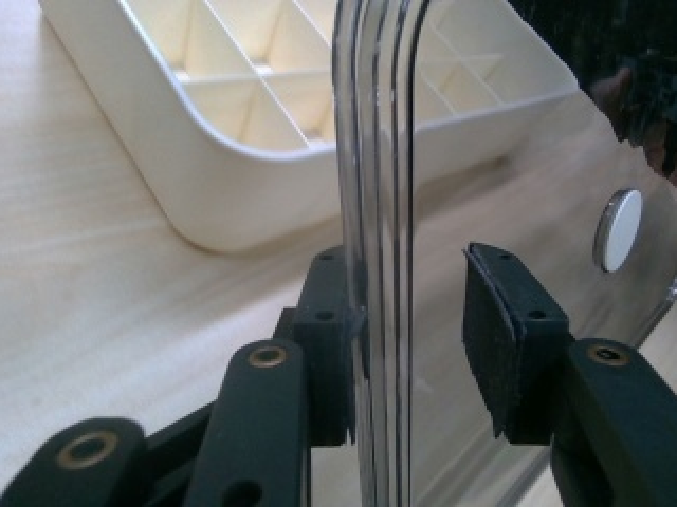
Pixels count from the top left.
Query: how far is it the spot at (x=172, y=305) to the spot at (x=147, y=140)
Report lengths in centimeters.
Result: 7.1 cm
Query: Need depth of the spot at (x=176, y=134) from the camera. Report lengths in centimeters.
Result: 17.4 cm
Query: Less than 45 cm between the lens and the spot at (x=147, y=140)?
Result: yes
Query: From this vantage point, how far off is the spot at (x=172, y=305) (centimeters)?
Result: 19.8 cm
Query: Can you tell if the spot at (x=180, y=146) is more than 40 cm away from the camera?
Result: no
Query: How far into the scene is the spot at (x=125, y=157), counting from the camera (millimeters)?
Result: 225 mm
